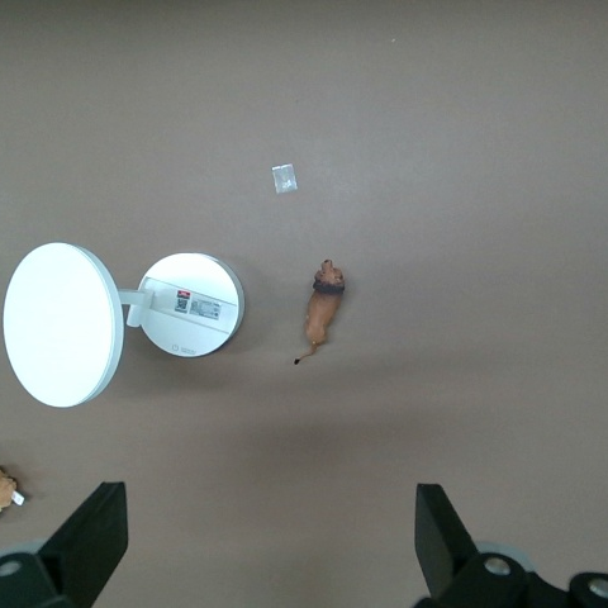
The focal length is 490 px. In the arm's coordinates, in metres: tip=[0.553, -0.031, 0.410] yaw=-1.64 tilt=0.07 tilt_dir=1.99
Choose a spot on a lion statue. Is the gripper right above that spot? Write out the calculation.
Lion statue: at (324, 308)
Where the gripper would land: (316, 325)
Error right in the picture ≈ 0.010 m
Error up in the picture ≈ 0.020 m
Picture right, in the arm's axes = (cos(yaw), sin(yaw)) = (cos(-1.64), sin(-1.64)) = (-0.069, -0.998)
Picture up, in the arm's axes = (-sin(yaw), cos(yaw)) = (0.998, -0.069)
Move = error right × picture right + error up × picture up = 0.010 × (-0.069, -0.998) + 0.020 × (0.998, -0.069) = (0.019, -0.011) m
Goal = tip + move = (0.553, -0.031) + (0.019, -0.011) = (0.572, -0.042) m
Length of the move = √(0.019² + (-0.011)²) = 0.022 m
Lined up (within 0.02 m)? 0.022 ≥ 0.02, so no
